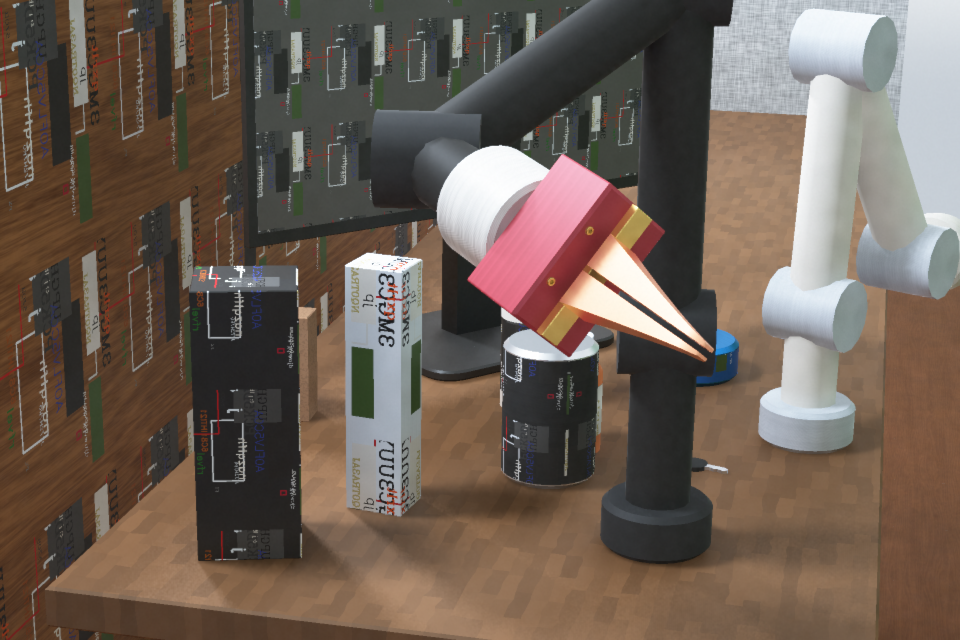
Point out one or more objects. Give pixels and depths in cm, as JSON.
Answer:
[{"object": "key", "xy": [704, 465], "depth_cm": 139.8}, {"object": "box", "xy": [246, 411], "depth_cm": 119.1}]

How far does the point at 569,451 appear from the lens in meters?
1.345

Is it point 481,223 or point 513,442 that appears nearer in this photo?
point 481,223

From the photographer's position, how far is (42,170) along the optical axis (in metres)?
1.478

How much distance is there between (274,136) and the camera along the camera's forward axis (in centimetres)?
150.8

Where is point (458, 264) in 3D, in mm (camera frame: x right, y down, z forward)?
(-21, -53, 1679)

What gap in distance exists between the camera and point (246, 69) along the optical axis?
147.6 cm

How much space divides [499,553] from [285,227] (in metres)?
0.427

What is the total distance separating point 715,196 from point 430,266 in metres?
0.530

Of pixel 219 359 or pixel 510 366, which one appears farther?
pixel 510 366

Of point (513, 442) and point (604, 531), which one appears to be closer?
point (604, 531)

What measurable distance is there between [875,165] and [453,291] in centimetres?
45.7

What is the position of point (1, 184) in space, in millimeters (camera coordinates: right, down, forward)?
(-385, -109, 1410)

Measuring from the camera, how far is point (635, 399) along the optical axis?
121.8 cm

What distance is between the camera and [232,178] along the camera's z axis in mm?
1920

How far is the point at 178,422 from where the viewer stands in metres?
1.823

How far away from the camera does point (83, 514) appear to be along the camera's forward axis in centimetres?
161.3

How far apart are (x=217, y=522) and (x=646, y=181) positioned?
1.234 feet
